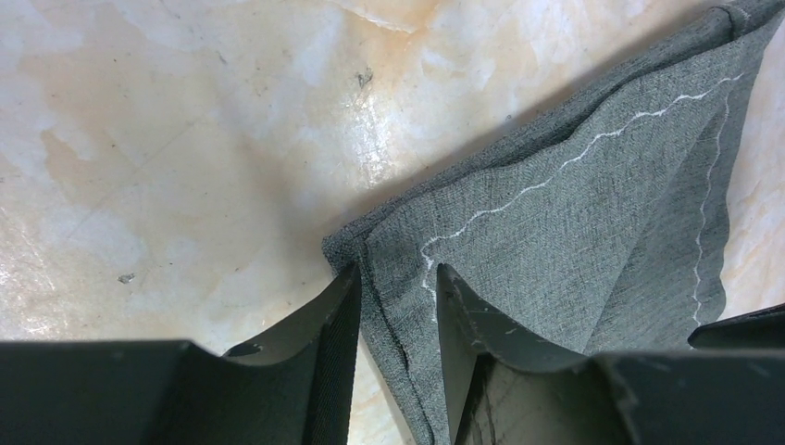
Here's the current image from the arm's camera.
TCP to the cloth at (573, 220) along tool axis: 5 cm
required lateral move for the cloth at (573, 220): right
